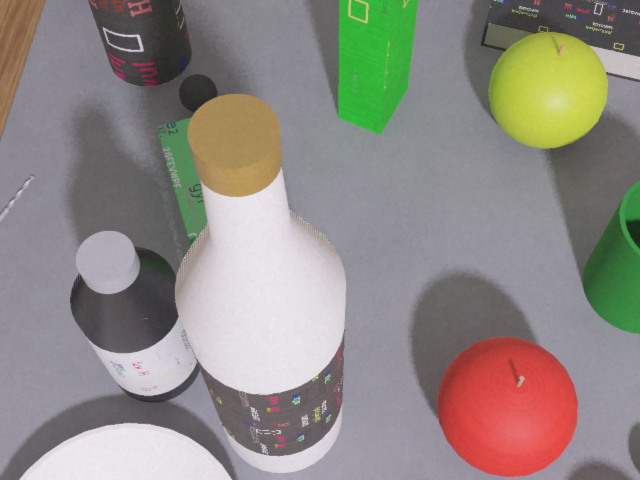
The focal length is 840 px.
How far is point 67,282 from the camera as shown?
1.915ft

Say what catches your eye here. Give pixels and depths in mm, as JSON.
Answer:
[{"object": "ball", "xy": [196, 91], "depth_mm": 629}]

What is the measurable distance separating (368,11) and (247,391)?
0.269 m

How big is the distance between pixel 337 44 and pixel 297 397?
1.210 ft

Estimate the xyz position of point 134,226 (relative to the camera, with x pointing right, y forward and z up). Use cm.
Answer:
(-13.3, 60.5, 1.0)

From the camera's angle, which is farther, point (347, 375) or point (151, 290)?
point (347, 375)

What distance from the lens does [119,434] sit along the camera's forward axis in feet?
1.670

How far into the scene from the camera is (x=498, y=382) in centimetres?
46.7

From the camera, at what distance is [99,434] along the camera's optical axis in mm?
508

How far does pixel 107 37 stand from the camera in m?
0.622

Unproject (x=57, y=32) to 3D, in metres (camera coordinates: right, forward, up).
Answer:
(-0.217, 0.695, 0.171)

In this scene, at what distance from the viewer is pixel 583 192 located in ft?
2.012

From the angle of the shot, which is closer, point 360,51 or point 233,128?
point 233,128

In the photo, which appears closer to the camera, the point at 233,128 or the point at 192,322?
the point at 233,128

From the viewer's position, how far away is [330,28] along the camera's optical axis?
2.275 feet

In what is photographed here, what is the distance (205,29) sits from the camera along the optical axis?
69.5cm

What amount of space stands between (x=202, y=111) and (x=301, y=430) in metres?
0.226

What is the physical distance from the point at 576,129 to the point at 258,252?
0.348 meters
